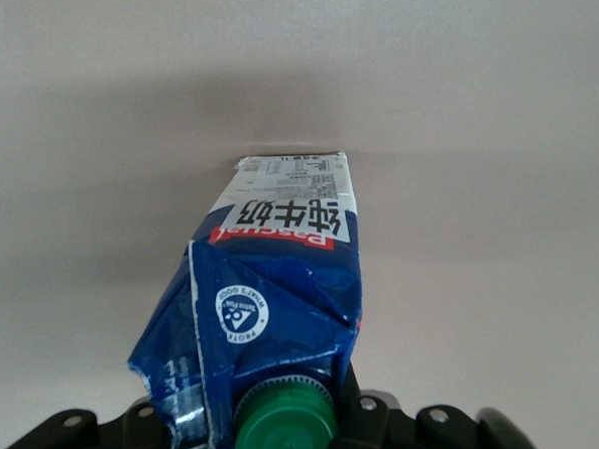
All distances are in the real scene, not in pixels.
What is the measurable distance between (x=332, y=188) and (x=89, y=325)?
0.27 meters

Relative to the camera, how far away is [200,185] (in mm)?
283

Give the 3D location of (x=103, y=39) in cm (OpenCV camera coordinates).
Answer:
(-12.1, -11.4, 23.9)

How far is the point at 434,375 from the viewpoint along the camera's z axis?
37.5 centimetres

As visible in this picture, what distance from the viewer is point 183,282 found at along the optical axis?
11.3 centimetres

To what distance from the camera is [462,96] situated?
25.9 cm

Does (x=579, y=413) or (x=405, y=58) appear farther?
(x=579, y=413)

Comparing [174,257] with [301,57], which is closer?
[301,57]

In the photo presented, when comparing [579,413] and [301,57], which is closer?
[301,57]

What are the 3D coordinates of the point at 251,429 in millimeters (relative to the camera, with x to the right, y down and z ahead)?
(-12, 53, 100)

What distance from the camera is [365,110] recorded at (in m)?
0.26

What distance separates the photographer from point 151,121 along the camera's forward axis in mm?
262

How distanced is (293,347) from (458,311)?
0.903ft

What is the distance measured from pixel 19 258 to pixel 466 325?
1.248 ft

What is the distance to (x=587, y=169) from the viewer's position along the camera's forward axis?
0.28 metres

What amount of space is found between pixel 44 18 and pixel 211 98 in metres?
0.11

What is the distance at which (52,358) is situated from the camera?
356 mm

